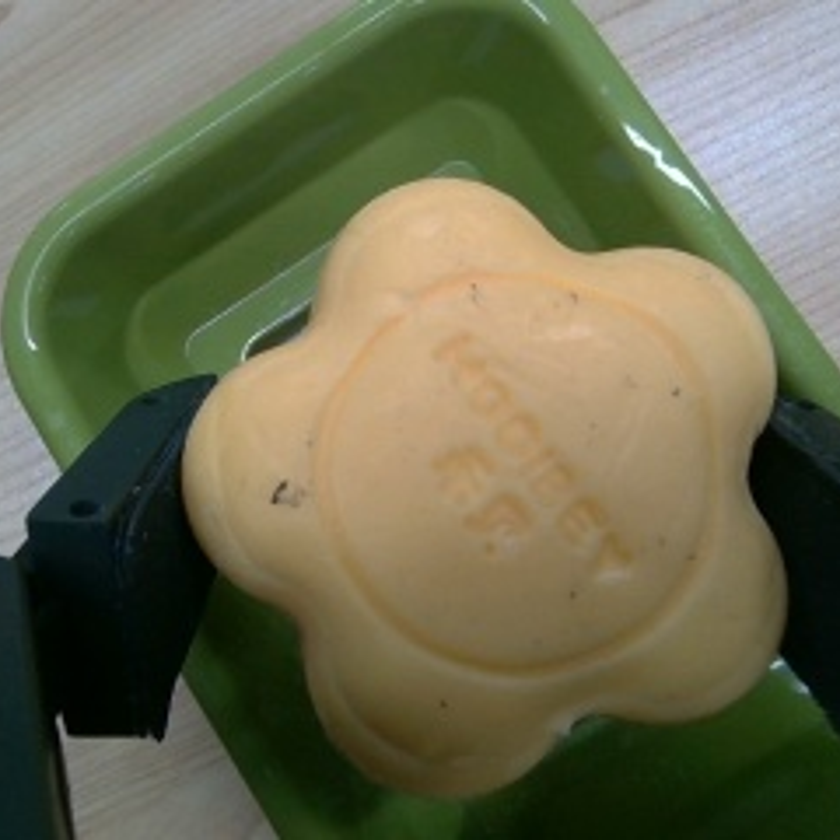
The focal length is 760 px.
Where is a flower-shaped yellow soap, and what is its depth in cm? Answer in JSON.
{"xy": [467, 463], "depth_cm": 6.8}
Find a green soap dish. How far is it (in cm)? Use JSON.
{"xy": [474, 89], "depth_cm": 11.7}
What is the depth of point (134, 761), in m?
0.13
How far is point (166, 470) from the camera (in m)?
0.08
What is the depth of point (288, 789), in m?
0.10
